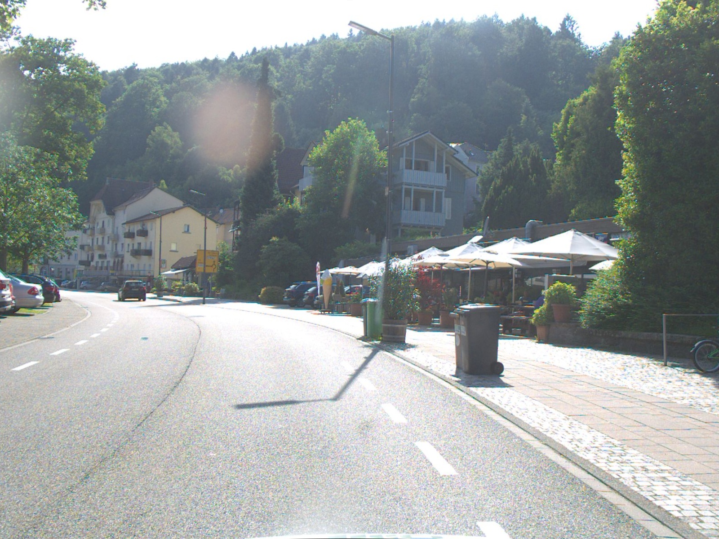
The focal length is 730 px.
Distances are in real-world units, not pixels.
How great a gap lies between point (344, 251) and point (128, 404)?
143 ft

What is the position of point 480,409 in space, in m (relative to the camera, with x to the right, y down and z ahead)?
(1.37, 1.52, 8.29)

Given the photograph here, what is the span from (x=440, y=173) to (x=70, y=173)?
98.6ft

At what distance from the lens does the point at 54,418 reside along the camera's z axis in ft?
24.7

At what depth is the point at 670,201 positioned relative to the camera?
14958mm

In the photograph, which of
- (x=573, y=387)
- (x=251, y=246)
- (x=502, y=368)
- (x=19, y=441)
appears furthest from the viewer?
(x=251, y=246)

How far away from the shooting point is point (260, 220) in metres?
60.0

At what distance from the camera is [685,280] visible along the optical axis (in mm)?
15140

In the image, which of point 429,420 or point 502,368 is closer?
point 429,420

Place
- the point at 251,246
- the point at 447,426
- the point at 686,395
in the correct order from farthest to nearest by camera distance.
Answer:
the point at 251,246 > the point at 686,395 > the point at 447,426

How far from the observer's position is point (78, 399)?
28.2 feet

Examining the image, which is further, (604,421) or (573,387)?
(573,387)

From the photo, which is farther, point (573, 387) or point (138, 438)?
point (573, 387)

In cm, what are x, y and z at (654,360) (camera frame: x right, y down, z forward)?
(548, 161, 1361)

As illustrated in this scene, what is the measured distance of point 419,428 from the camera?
736 centimetres

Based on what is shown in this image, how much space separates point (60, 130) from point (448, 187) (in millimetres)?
31962

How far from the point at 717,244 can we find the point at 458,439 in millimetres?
9981

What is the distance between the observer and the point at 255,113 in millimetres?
69136

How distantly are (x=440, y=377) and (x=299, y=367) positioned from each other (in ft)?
8.00

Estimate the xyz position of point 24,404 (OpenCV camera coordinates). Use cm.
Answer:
(-385, 149, 828)

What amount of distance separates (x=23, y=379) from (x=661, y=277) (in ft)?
42.0

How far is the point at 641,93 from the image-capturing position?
15336mm

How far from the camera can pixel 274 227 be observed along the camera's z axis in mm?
59897
